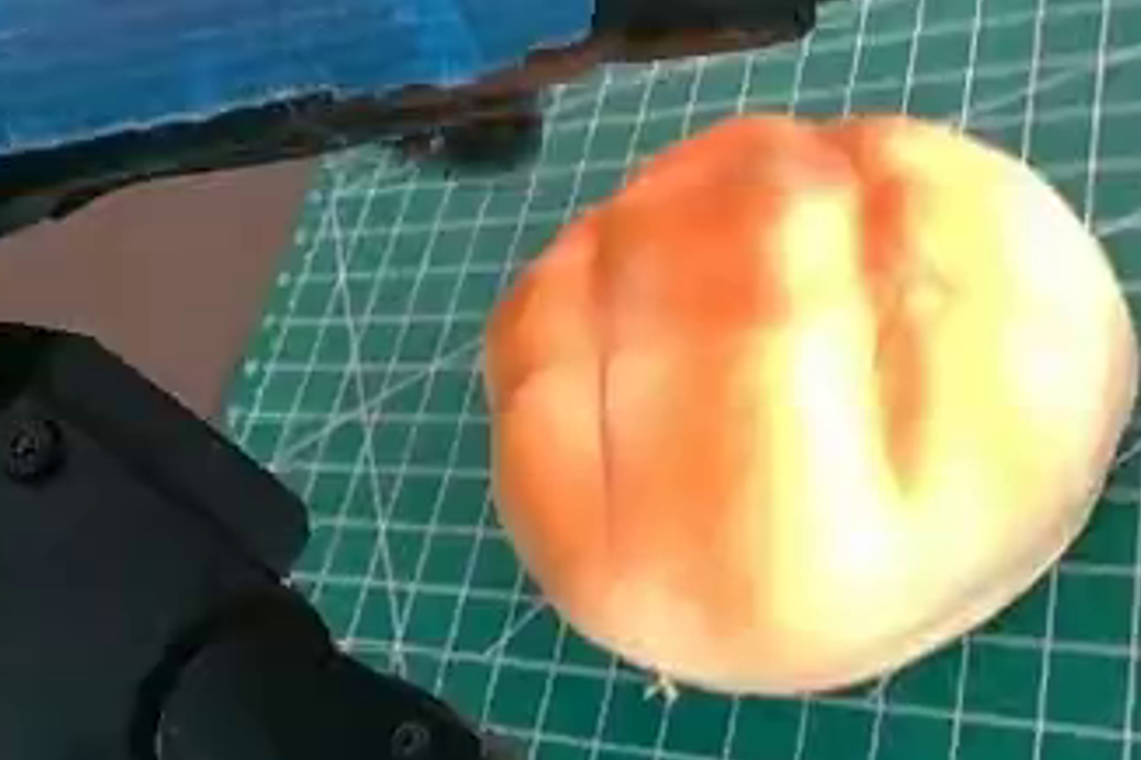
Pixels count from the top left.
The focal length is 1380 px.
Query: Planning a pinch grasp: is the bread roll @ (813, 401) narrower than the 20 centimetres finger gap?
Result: yes
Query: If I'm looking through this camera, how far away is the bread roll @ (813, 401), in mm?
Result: 145 millimetres
